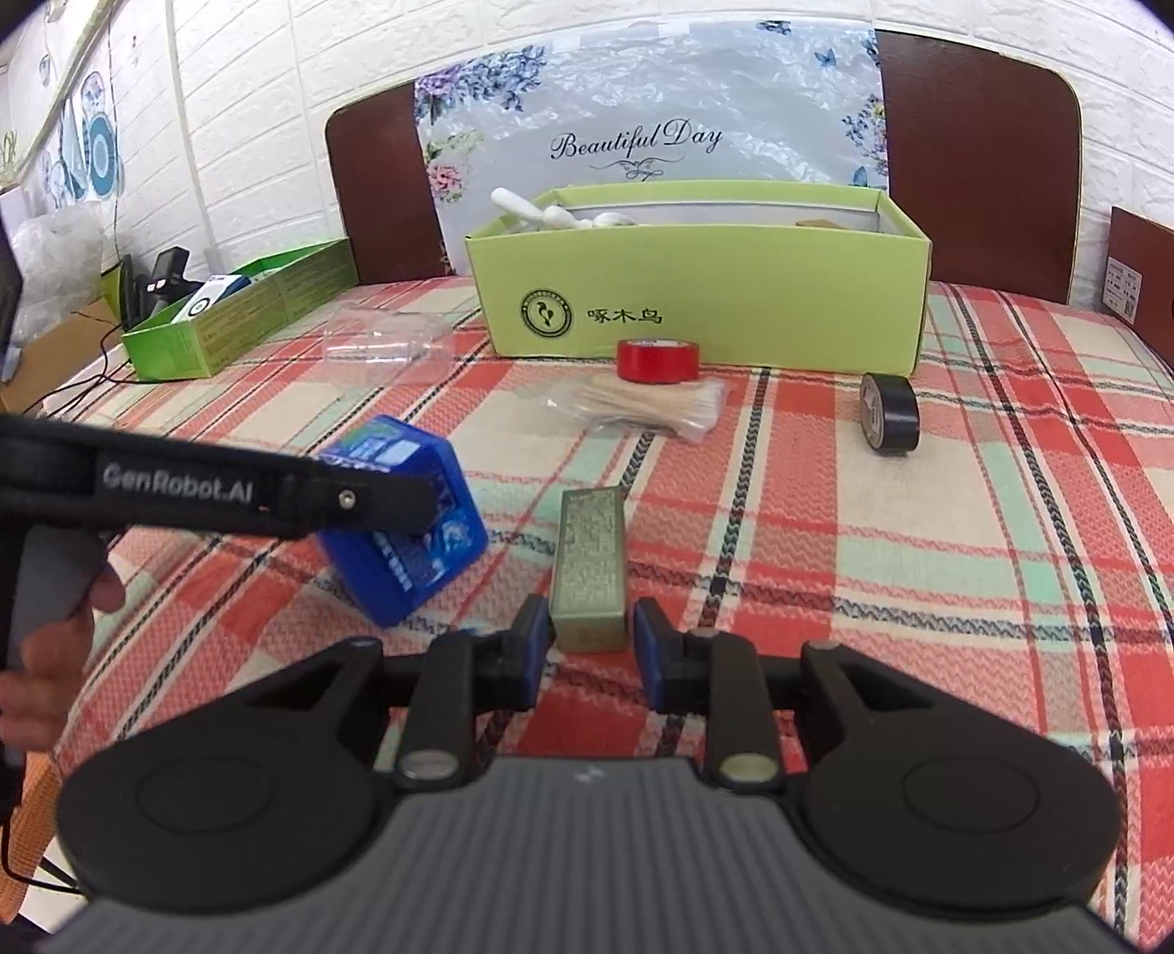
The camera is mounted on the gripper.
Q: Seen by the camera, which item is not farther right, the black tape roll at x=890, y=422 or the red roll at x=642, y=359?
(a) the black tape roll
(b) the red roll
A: (b)
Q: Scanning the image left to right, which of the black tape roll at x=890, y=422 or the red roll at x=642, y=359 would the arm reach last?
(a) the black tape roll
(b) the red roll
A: (a)
